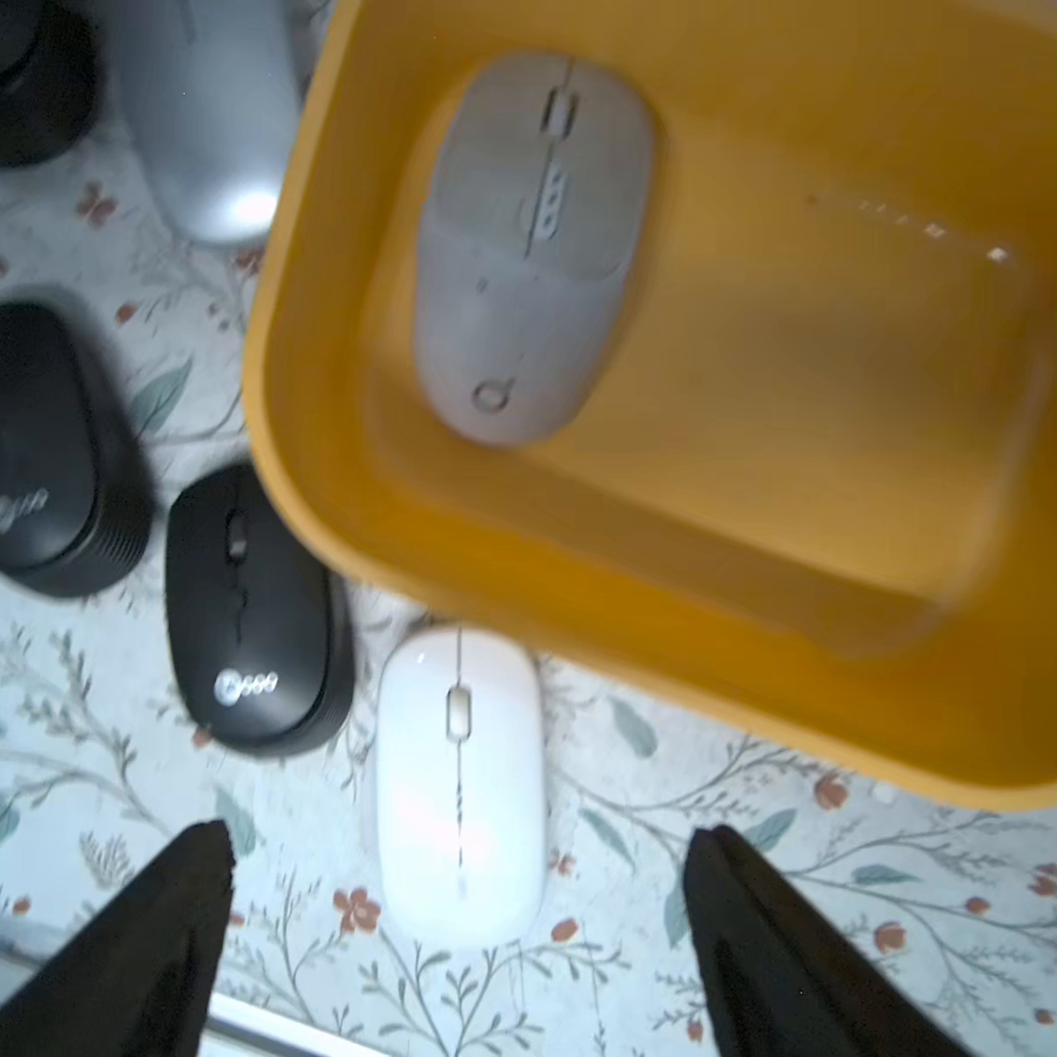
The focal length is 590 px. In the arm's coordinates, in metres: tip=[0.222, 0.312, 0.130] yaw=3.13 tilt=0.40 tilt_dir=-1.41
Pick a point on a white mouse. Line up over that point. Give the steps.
White mouse: pixel (546, 159)
Where the gripper would land: (491, 651)
Gap right in the image ≈ 0.014 m
Gap up in the image ≈ 0.139 m
Image right, in the arm's axes = (cos(yaw), sin(yaw)) = (cos(3.13), sin(3.13)) = (-1.000, 0.012)
Image up, in the arm's axes = (-sin(yaw), cos(yaw)) = (-0.012, -1.000)
Move = gap right × image right + gap up × image up = 0.014 × (-1.000, 0.012) + 0.139 × (-0.012, -1.000) = (-0.016, -0.139) m
New position = tip + move = (0.222, 0.312) + (-0.016, -0.139) = (0.206, 0.173) m
Distance to move = √((-0.016)² + (-0.139)²) = 0.140 m
Lined up already (within 0.02 m)? 0.140 ≥ 0.02, so no
